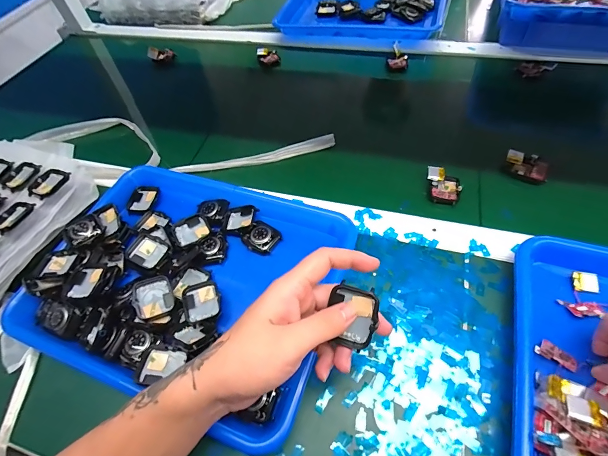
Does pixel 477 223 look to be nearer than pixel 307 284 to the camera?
No

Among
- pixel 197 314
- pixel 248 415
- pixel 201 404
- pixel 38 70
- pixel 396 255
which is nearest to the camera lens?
pixel 201 404

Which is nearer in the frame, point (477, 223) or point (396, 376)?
point (396, 376)

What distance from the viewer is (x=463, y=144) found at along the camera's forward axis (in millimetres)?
771

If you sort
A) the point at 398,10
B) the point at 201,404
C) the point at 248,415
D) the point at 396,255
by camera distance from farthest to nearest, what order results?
the point at 398,10 → the point at 396,255 → the point at 248,415 → the point at 201,404

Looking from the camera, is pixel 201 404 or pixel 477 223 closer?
pixel 201 404

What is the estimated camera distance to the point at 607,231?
21.19 inches

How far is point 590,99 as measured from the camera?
0.621 metres

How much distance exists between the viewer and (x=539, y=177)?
1.375 feet

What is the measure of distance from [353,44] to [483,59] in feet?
0.838

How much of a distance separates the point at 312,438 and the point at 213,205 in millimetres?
279

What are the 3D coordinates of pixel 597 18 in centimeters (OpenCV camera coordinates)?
(42.1, -30.0, 47.1)

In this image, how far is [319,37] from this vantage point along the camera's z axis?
0.650 m

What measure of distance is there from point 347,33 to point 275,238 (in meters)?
0.475

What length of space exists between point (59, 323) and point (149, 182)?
20.6 centimetres

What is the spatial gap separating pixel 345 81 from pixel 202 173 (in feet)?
1.163

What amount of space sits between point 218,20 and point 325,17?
0.252 meters

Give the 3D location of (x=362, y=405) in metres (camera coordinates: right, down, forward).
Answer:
(0.054, 0.163, 0.300)

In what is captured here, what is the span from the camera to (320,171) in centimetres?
51.1

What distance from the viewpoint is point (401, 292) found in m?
0.355

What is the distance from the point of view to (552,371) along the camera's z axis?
0.288m

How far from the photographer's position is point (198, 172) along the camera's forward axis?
49.3 centimetres

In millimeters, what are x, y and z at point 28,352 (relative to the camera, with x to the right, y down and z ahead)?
(-291, 131, 346)
